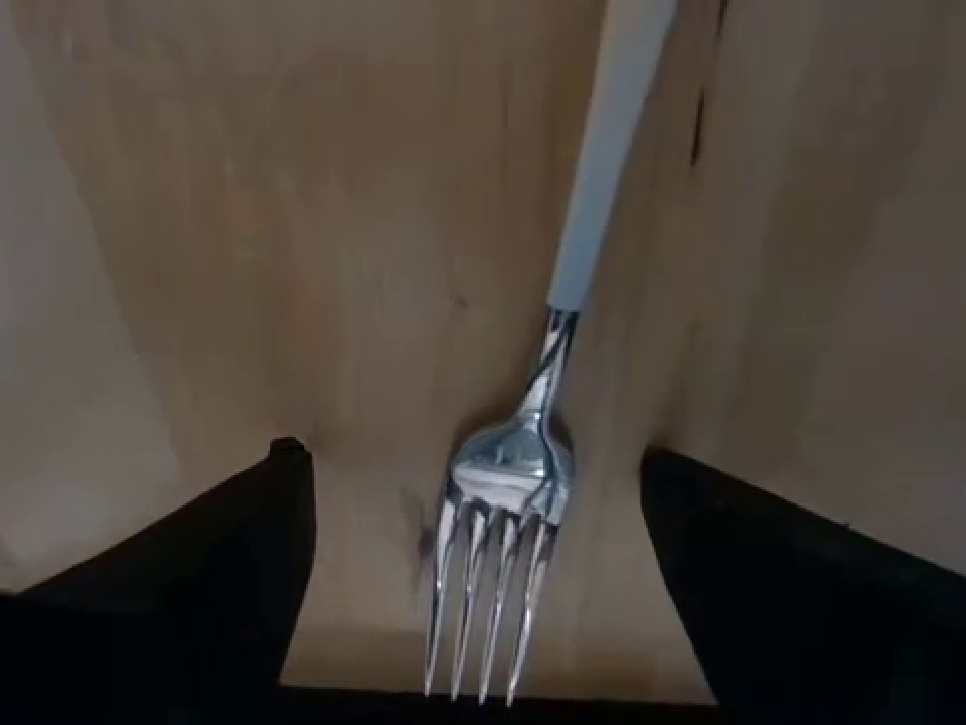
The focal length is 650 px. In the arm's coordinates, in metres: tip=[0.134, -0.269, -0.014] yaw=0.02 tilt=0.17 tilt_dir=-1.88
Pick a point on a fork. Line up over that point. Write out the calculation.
Fork: at (508, 484)
Where the gripper would land: (494, 458)
Gap right in the image ≈ 0.002 m
Gap up in the image ≈ -0.005 m
Image right, in the arm's axes = (cos(yaw), sin(yaw)) = (cos(0.02), sin(0.02)) = (1.000, 0.020)
Image up, in the arm's axes = (-sin(yaw), cos(yaw)) = (-0.020, 1.000)
Move = gap right × image right + gap up × image up = 0.002 × (1.000, 0.020) + (-0.005) × (-0.020, 1.000) = (0.002, -0.005) m
Target = tip + move = (0.134, -0.269) + (0.002, -0.005) = (0.136, -0.274) m
Distance to move = √(0.002² + (-0.005)²) = 0.005 m
Already lined up (within 0.02 m)? 0.005 < 0.02, so yes
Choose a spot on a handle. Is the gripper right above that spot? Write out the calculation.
Handle: at (612, 137)
Where the gripper would land: (494, 458)
Gap right in the image ≈ 0.013 m
Gap up in the image ≈ 0.055 m
Image right, in the arm's axes = (cos(yaw), sin(yaw)) = (cos(0.02), sin(0.02)) = (1.000, 0.020)
Image up, in the arm's axes = (-sin(yaw), cos(yaw)) = (-0.020, 1.000)
Move = gap right × image right + gap up × image up = 0.013 × (1.000, 0.020) + 0.055 × (-0.020, 1.000) = (0.012, 0.055) m
Target = tip + move = (0.134, -0.269) + (0.012, 0.055) = (0.146, -0.214) m
Distance to move = √(0.012² + 0.055²) = 0.056 m
Lined up (within 0.02 m)? 0.056 ≥ 0.02, so no
